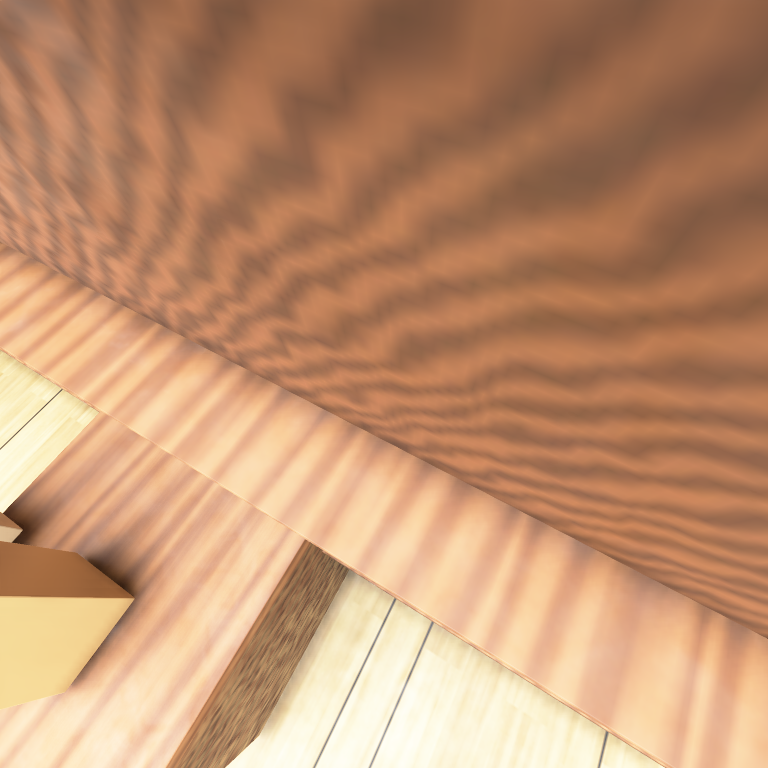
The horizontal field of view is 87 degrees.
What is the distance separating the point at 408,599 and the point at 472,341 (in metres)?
0.243

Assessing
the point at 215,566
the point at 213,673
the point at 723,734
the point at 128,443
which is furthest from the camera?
the point at 128,443

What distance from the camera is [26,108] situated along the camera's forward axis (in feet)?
0.775

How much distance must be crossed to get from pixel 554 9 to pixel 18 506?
2.575 feet

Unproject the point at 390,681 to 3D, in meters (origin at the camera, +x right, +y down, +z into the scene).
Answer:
(0.017, 0.787, 1.063)

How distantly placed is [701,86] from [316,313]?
0.206 metres

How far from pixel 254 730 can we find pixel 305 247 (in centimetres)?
116.5

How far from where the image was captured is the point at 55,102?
21.6 cm

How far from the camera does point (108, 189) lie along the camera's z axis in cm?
26.6

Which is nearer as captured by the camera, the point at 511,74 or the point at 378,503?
the point at 511,74

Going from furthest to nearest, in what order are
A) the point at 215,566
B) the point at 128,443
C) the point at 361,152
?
the point at 128,443
the point at 215,566
the point at 361,152

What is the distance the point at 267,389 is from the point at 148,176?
9.47 inches

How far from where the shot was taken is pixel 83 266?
1.466 feet

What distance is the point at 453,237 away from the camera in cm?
15.3

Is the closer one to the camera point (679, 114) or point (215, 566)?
point (679, 114)

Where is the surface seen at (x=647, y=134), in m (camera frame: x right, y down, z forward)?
(0.064, -0.061, 0.098)

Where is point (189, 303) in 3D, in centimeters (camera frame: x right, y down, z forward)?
(-17.8, -7.4, 36.7)

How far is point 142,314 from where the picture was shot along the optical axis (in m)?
0.485

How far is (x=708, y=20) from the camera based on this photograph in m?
0.079

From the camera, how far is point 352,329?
25.1 cm

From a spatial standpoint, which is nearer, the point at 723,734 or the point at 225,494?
the point at 723,734

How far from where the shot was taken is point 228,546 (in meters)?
0.539

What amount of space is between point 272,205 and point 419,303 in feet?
0.278
